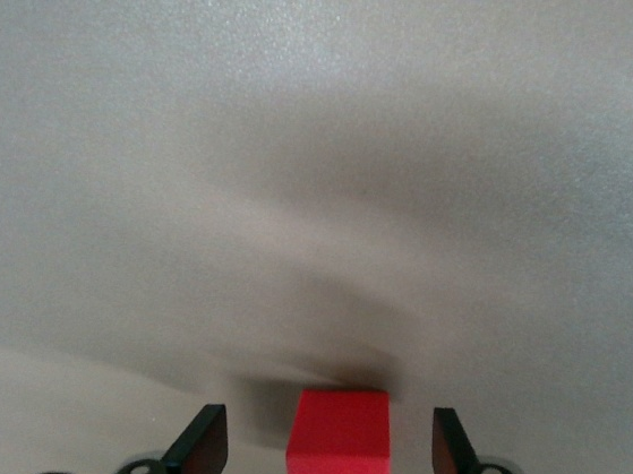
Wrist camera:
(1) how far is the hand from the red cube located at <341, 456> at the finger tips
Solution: Roughly 34 millimeters
